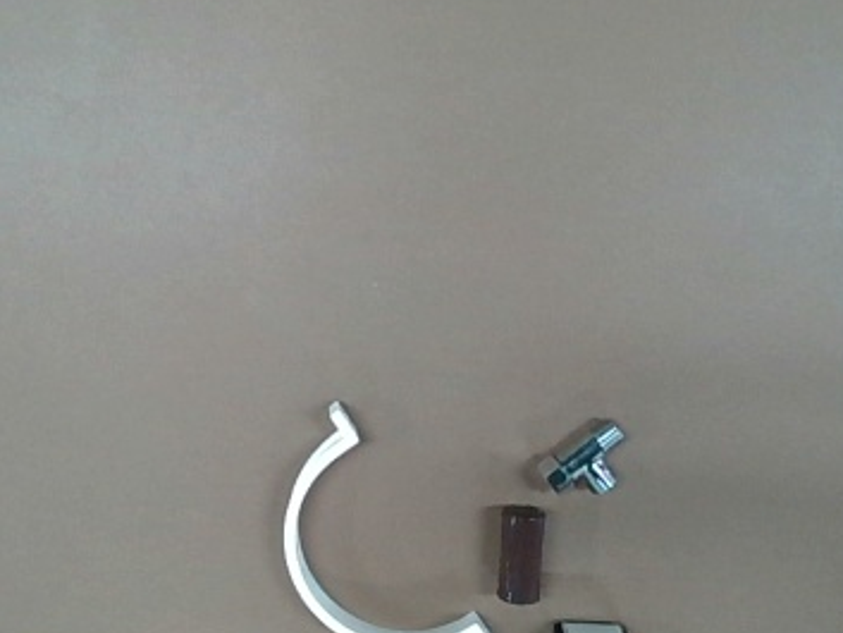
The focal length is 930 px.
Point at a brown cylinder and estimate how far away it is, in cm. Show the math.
Position in the image: (524, 524)
Opposite edges: (518, 603), (522, 508)
Apparent span = sqrt((522 - 518)^2 + (603 - 508)^2) = 95 px
Real span ≈ 6.4 cm
Distance = focal length * real span / apparent span = 930 * 6.4 / 95 = 62.7 cm
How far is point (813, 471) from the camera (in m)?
0.630
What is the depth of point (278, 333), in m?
0.619
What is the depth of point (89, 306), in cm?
61.6
